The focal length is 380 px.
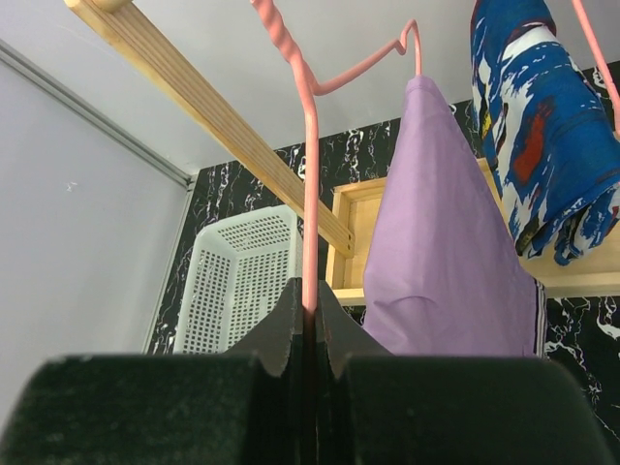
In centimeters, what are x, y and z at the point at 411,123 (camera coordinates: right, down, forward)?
(6.6, -7.7, 25.7)

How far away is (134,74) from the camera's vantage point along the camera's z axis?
81.2 centimetres

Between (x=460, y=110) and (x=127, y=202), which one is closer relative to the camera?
(x=460, y=110)

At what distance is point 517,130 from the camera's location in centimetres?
36.4

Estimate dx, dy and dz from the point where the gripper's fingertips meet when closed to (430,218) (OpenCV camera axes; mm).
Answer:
(70, -30, 74)

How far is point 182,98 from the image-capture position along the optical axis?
0.392 metres

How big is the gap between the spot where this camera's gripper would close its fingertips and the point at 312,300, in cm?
3.4

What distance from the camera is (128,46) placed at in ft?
1.117

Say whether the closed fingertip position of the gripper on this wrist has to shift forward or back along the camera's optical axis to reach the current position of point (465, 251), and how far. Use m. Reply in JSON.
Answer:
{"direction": "forward", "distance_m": 0.098}

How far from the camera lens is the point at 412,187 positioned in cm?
23.1

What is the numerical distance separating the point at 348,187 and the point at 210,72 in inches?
14.67

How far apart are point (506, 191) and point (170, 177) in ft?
3.166

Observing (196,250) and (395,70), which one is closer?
(395,70)

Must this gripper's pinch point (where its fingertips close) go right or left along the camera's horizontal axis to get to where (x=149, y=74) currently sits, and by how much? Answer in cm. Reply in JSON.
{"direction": "left", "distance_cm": 15.8}

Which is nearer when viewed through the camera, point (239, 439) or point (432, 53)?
point (239, 439)

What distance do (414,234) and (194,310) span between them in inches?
26.00

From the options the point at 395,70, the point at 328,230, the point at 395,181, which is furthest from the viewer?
the point at 395,70

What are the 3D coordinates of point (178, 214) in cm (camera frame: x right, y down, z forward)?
(-39.3, -6.4, 110.1)

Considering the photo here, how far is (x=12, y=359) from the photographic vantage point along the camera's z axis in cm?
75.8

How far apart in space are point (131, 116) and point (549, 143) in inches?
36.99

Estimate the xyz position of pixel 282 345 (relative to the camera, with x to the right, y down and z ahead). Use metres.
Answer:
(-0.007, 0.024, 0.082)

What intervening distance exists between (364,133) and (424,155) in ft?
2.179

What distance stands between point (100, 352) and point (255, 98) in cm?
70.9

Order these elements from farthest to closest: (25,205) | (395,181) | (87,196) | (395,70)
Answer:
(87,196) → (25,205) → (395,70) → (395,181)

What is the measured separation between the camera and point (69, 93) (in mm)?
881

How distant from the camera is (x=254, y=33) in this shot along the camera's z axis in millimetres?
686

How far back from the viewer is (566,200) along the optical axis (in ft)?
0.994
